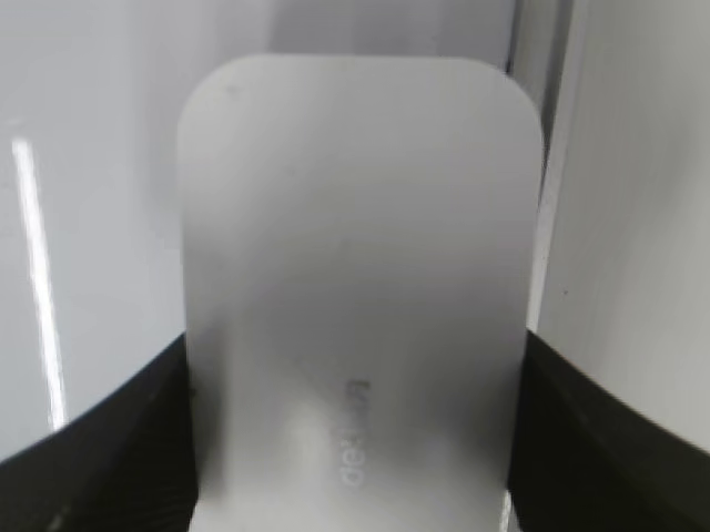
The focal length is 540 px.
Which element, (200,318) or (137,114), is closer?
(200,318)

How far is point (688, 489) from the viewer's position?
0.06 meters

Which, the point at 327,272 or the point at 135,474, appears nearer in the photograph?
the point at 135,474

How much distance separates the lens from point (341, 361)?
3.91 inches

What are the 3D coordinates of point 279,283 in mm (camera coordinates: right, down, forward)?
(-14, 7, 96)

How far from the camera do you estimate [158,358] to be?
9.9 centimetres

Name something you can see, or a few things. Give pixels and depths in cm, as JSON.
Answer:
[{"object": "eraser", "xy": [355, 278], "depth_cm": 9.6}]

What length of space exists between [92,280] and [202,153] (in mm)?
103

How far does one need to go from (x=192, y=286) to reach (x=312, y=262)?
2.2 centimetres

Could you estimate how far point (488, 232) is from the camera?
0.10 meters

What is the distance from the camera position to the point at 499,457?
4.08 inches

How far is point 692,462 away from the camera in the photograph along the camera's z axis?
70 mm

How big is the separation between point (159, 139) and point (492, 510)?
13.0cm

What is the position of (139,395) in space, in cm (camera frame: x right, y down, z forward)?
(-3.5, 2.4, 8.7)

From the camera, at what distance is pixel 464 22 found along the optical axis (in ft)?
0.48

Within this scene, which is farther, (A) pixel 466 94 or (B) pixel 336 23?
(B) pixel 336 23

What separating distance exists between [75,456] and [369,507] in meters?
0.06

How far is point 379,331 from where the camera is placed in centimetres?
9.8
